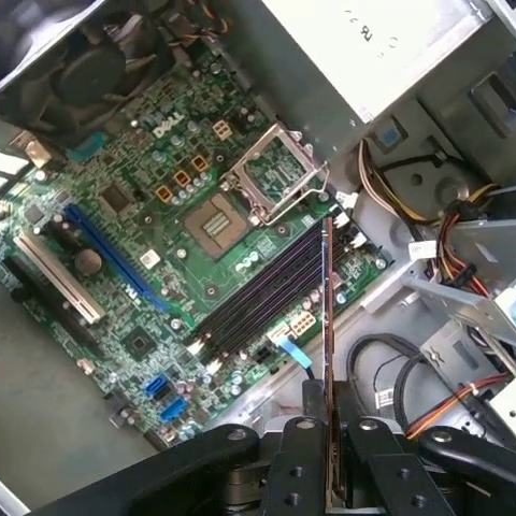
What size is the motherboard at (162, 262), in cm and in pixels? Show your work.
True size ≈ 24.8 cm
Edges: (63, 347), (302, 145)
Size in the image = √((302 − 63)² + (347 − 145)²) = 313 px
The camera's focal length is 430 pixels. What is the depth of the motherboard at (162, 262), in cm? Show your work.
Distance from the camera = focal length × true size / size in the image = 430 × 24.8 / 313 = 34.1 cm
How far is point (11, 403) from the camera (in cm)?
26.3
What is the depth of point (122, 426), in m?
0.334
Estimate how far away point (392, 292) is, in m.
0.357
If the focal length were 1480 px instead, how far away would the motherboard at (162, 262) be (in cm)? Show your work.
Distance from the camera = focal length × true size / size in the image = 1480 × 24.8 / 313 = 117.3 cm
